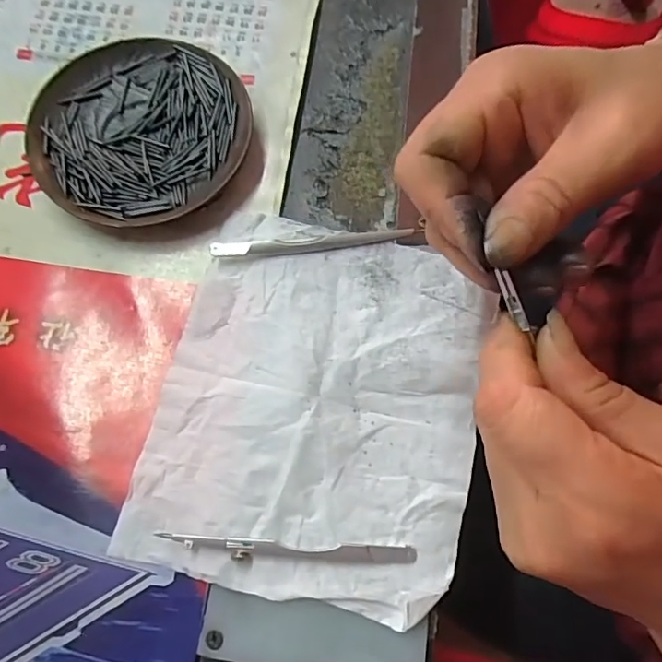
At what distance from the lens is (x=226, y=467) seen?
0.788 ft

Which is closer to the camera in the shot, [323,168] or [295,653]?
[295,653]

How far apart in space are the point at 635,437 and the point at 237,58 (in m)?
0.290

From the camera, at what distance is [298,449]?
9.32 inches

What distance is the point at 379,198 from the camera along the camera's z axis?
291mm

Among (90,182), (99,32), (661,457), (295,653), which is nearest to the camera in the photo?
(661,457)

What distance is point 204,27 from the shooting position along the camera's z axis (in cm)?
32.5

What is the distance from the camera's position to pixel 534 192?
0.548ft

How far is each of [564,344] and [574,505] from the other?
0.055m

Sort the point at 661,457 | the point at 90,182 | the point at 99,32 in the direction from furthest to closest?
the point at 99,32 → the point at 90,182 → the point at 661,457

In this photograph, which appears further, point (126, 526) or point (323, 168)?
point (323, 168)

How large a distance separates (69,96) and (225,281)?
14.5cm

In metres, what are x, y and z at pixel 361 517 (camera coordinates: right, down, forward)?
(0.014, 0.083, 0.234)

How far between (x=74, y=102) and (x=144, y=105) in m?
0.038

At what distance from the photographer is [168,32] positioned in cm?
32.3

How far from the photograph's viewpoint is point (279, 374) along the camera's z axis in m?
0.249

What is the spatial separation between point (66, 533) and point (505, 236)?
0.734ft

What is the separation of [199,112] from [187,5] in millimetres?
93

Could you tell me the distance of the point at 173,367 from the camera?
25.9 cm

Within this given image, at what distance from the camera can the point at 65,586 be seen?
232 mm

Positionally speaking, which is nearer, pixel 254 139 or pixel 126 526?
pixel 126 526

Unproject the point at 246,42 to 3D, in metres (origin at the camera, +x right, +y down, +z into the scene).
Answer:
(-0.051, -0.175, 0.320)

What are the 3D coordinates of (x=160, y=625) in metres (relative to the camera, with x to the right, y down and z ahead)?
(-0.073, 0.127, 0.228)
